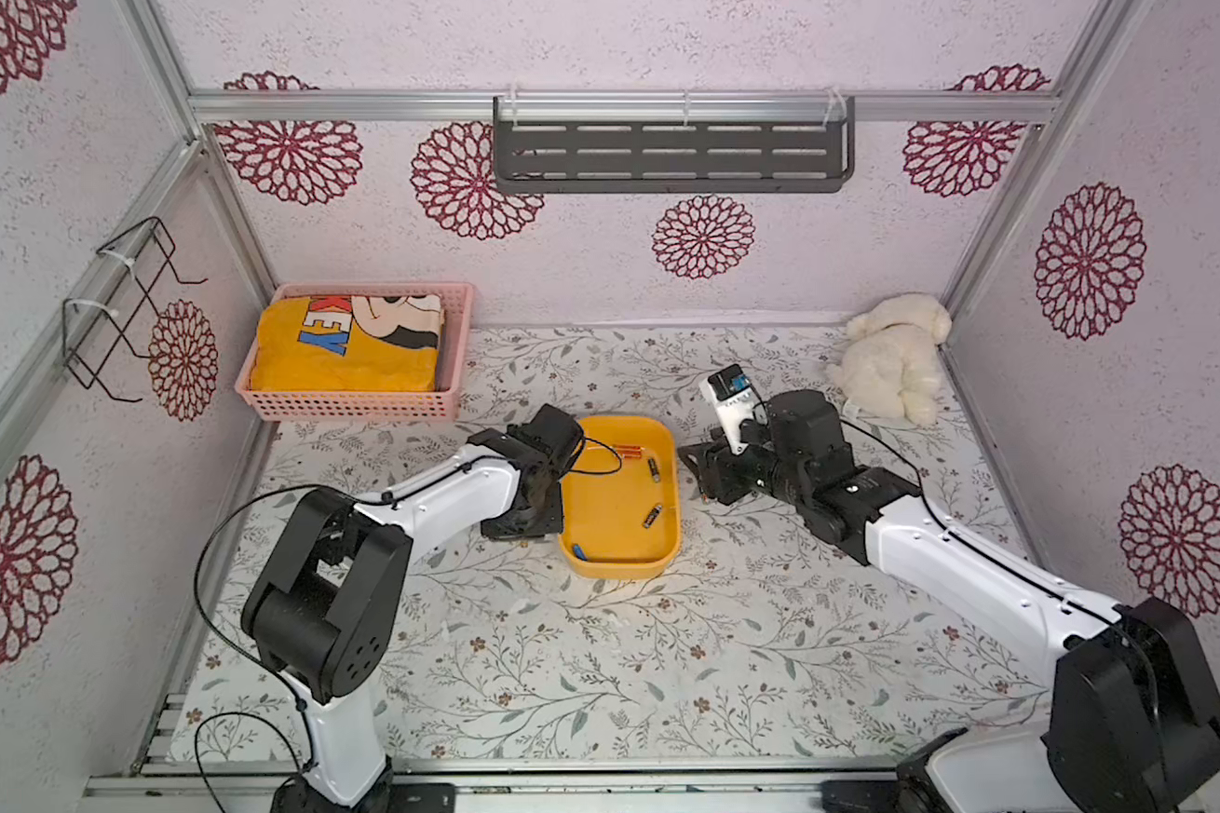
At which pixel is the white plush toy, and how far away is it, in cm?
(890, 363), 105.3 cm
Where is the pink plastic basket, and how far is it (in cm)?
(318, 350), 109.2 cm
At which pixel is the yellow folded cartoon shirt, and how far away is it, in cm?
(391, 342), 112.1 cm
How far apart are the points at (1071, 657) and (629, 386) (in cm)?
78.2
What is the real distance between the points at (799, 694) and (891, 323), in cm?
61.5
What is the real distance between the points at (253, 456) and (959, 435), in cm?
113.1
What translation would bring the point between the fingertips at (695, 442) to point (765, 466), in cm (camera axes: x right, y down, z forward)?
5.3, 1.5, -13.5
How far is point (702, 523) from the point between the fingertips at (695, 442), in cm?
18.7
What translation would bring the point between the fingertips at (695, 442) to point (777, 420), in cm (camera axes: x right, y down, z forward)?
5.0, -3.5, -18.9
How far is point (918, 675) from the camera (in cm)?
86.3
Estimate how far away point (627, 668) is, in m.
0.867
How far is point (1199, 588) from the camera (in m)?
0.771
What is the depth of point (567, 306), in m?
1.254
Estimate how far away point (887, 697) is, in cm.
84.4
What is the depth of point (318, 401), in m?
1.065
